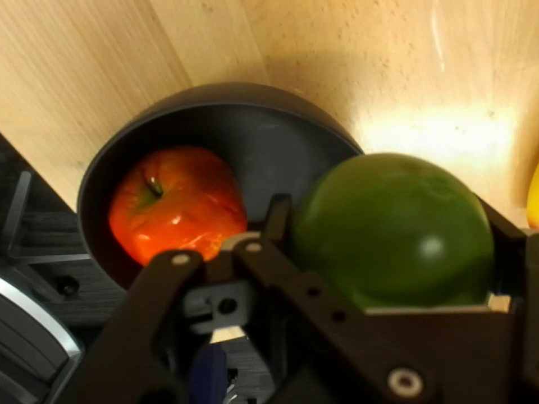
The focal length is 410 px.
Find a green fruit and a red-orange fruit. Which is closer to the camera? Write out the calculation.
Green fruit: pixel (395, 240), depth ≈ 12.0 cm
Red-orange fruit: pixel (178, 204), depth ≈ 22.0 cm
Comparison: 12.0 < 22.0
Closer to the camera: green fruit
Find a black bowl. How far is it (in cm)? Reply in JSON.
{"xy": [277, 151], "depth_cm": 26.9}
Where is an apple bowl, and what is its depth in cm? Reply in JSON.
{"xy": [243, 93], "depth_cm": 19.0}
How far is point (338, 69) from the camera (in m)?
0.241
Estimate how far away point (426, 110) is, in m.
0.263
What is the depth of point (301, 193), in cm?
29.3
